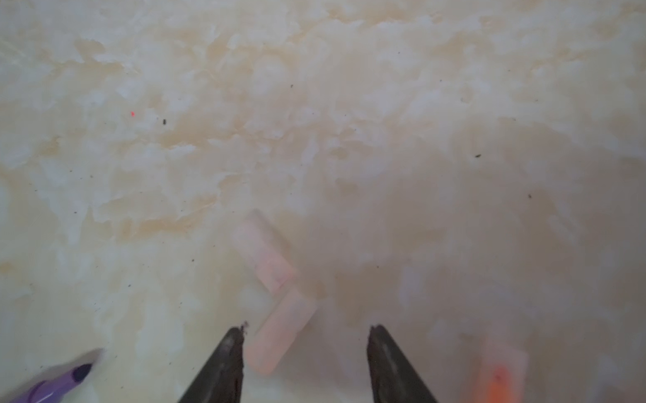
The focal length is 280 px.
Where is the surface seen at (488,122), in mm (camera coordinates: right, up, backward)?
(89, 41, -156)

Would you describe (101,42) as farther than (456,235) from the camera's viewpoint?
Yes

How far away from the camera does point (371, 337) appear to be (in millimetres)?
94

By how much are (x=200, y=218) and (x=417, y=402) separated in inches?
5.11

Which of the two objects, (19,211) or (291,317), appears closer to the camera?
(291,317)

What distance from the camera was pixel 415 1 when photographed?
175mm

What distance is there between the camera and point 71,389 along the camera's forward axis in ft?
0.46

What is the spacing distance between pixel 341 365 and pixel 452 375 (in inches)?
1.93

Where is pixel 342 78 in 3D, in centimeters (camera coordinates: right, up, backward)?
(1.1, 7.1, -16.7)

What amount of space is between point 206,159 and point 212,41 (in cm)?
8.0

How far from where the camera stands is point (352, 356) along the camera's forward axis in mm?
136

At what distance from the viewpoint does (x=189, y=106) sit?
0.555 feet

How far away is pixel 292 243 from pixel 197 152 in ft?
0.26

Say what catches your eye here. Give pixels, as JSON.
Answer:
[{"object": "clear pen cap", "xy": [278, 335]}]

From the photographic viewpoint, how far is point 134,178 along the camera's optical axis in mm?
161

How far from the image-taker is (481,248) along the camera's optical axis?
0.469 feet

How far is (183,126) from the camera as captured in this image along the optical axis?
0.17 m
